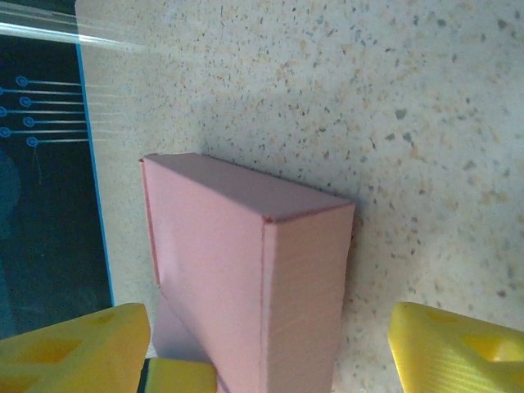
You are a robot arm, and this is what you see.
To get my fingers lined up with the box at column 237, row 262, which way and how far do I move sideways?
left 1.2 cm
